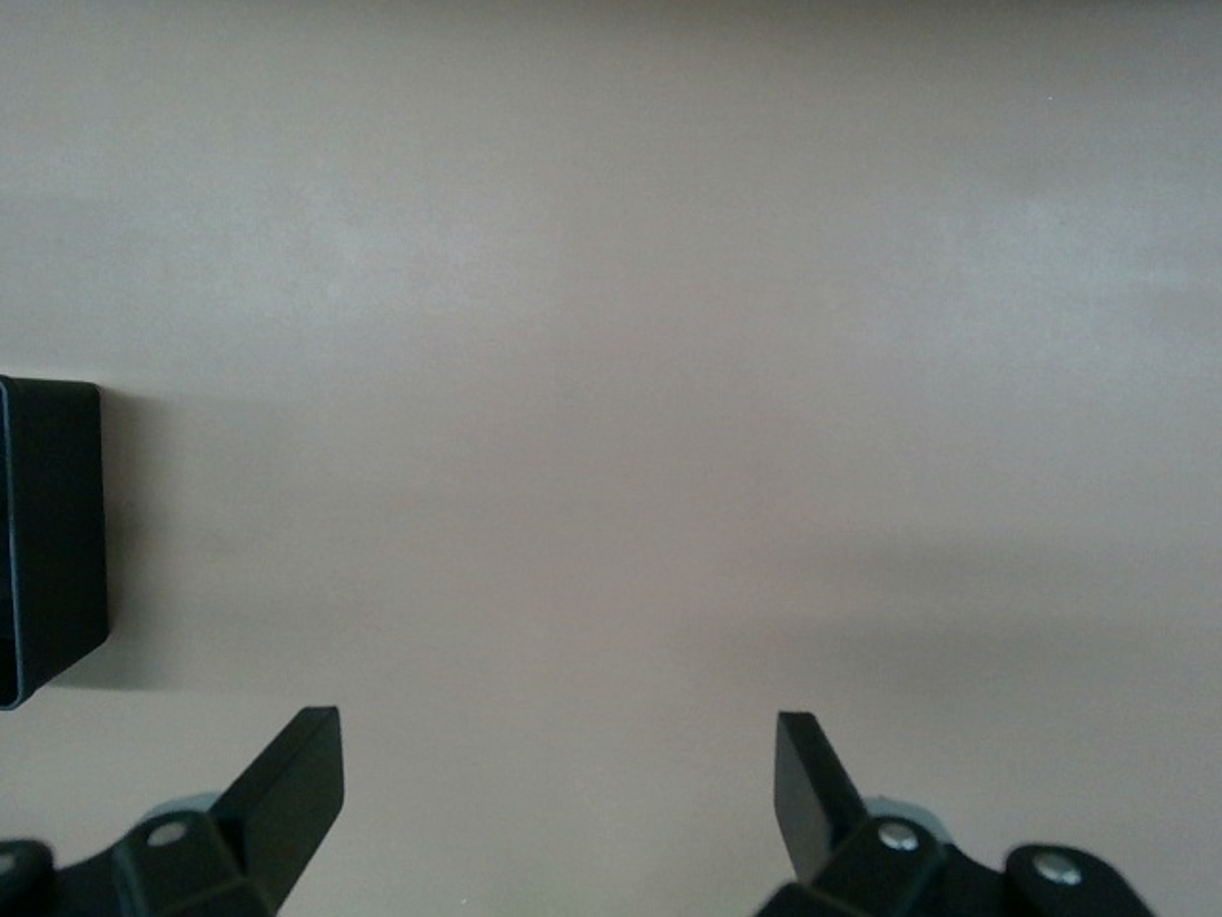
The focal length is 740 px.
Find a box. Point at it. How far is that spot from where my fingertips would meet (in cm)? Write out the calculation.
Where the fingertips would meet: pixel (567, 730), depth ≈ 16.4 cm
Box: pixel (46, 535), depth ≈ 52.5 cm
Forward = object depth - fingertip depth = 52.5 - 16.4 = 36.1 cm
Right of the fingertips ≈ -39.8 cm
Down from the fingertips ≈ -0.6 cm
Total distance = sqrt(forward^2 + right^2 + down^2) = sqrt(36.1^2 + (-39.8)^2 + (-0.6)^2) = 53.7 cm
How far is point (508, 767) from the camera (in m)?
0.625
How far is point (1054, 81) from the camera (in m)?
0.550
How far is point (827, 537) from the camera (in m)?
0.596
